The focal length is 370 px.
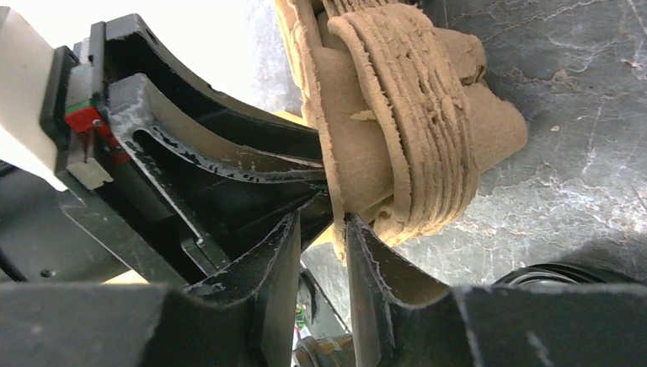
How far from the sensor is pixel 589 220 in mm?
156

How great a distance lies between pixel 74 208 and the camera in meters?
0.099

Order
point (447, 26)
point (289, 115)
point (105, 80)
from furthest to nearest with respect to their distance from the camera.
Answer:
1. point (289, 115)
2. point (447, 26)
3. point (105, 80)

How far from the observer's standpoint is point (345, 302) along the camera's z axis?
44.3 centimetres

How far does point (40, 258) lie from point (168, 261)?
0.127 feet

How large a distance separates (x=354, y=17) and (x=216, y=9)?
0.680 metres

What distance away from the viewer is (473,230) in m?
0.222

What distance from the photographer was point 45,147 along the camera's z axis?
9.2 cm

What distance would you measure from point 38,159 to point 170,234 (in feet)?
0.162

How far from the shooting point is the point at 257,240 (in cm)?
15.3

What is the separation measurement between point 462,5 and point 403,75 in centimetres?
10.1

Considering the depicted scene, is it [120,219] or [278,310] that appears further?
[120,219]

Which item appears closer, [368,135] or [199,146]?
[199,146]

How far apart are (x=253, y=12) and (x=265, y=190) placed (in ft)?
1.786

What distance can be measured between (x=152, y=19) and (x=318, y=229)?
69.4cm

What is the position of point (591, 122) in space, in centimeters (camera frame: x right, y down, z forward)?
(11.1, -2.5, 14.8)

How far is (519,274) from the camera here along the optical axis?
0.543 feet

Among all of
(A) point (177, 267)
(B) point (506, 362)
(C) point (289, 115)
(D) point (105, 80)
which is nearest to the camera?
(B) point (506, 362)

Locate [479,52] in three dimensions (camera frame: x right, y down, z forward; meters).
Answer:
(0.075, -0.063, 0.172)

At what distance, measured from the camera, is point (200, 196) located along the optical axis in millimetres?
129

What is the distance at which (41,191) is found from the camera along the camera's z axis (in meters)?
0.115

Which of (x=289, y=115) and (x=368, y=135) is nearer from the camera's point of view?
(x=368, y=135)

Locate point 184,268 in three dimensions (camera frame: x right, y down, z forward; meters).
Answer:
(-0.051, 0.031, 0.133)
